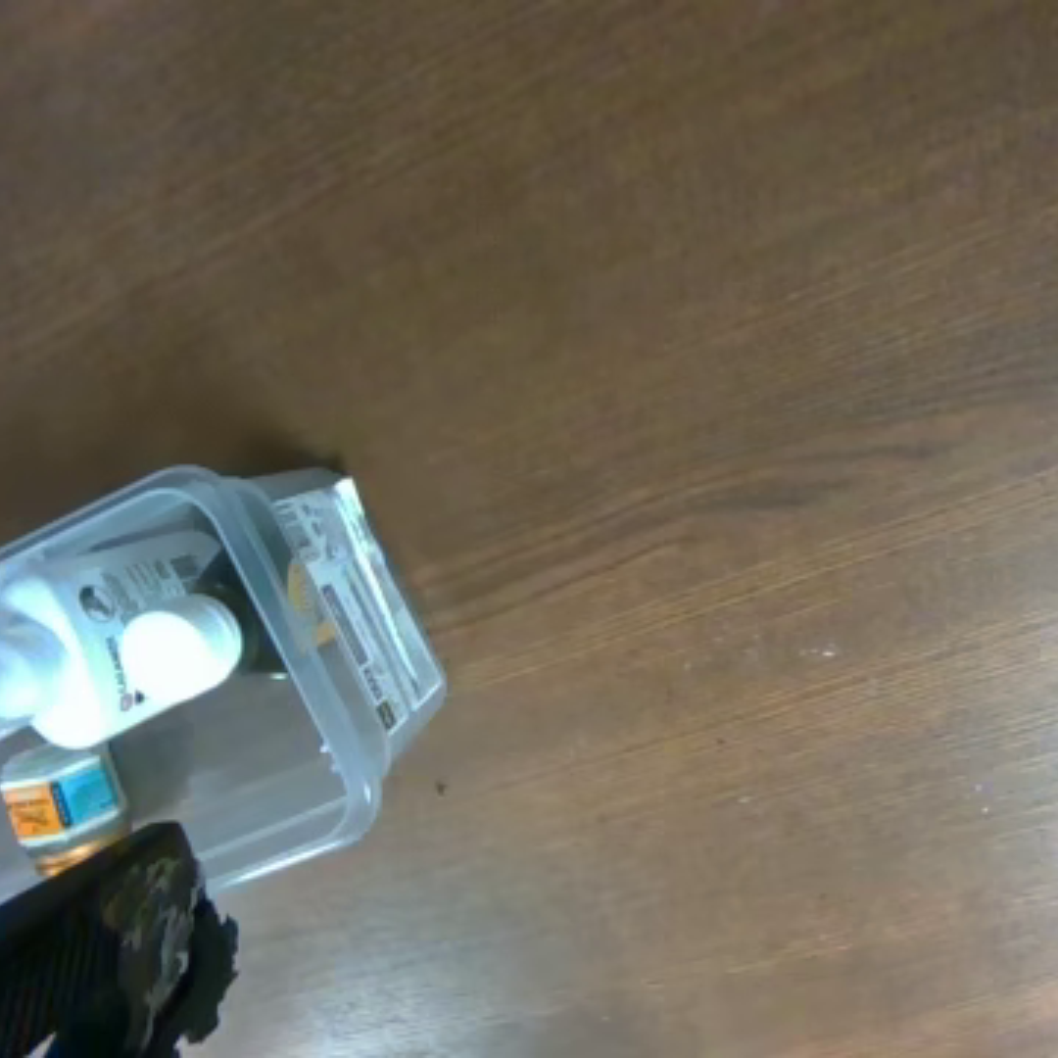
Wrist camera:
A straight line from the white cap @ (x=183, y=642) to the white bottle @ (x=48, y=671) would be 5.5 cm long.
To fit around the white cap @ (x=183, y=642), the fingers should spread 3.5 cm.
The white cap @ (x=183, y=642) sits 28.6 cm from the camera.
